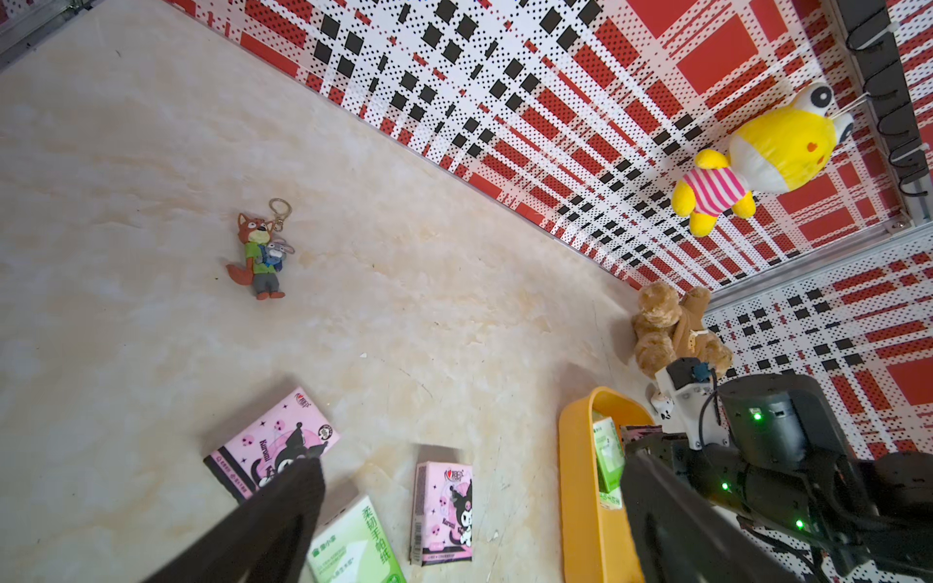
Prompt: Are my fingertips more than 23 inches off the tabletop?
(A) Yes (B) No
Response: (B) No

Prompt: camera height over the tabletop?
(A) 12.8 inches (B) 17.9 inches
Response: (A) 12.8 inches

